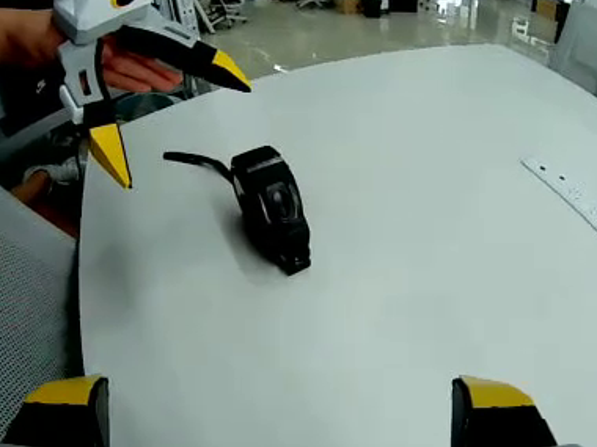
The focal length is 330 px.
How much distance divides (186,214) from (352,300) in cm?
20.5

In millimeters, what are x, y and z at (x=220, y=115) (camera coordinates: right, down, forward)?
(-124, -177, 513)

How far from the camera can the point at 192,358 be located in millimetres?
242

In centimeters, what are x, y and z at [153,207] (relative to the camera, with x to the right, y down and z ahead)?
(-17.1, -1.9, 36.9)

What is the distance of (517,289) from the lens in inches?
10.36

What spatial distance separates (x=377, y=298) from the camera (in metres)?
0.27

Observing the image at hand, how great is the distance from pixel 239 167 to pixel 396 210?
0.17m

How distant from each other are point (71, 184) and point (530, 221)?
3.739 ft

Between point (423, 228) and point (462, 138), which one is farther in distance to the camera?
point (462, 138)

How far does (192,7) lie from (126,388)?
103.0 cm

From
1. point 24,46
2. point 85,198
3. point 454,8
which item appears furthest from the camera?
point 454,8

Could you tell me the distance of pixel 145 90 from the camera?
27.1 centimetres

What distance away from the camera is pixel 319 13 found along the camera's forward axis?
446.0cm

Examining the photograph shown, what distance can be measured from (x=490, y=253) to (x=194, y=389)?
0.30 metres

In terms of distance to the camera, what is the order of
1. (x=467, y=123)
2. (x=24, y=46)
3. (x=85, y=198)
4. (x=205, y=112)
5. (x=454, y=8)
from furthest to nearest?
(x=454, y=8) > (x=205, y=112) > (x=467, y=123) > (x=85, y=198) > (x=24, y=46)

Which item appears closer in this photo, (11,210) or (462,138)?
(11,210)

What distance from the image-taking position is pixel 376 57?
2.200 feet

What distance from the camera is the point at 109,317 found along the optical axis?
0.27m

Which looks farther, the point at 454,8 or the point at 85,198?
the point at 454,8

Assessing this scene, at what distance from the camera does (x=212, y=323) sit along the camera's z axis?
0.864 ft

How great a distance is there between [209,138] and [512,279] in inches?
16.77

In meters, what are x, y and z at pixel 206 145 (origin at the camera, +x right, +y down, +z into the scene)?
(-0.130, -0.113, 0.455)

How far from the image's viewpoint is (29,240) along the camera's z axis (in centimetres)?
27.0
